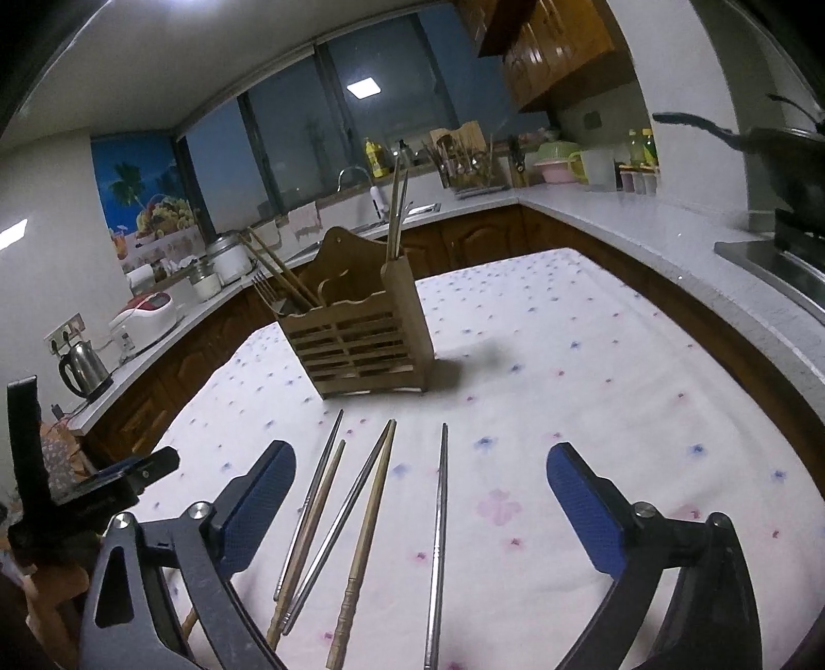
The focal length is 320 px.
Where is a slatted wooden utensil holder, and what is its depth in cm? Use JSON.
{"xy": [365, 338], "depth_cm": 32.2}
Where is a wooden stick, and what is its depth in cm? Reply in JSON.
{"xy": [367, 529], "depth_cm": 21.1}
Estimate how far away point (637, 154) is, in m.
0.780
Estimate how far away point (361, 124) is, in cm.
162.8
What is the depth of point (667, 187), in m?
0.564
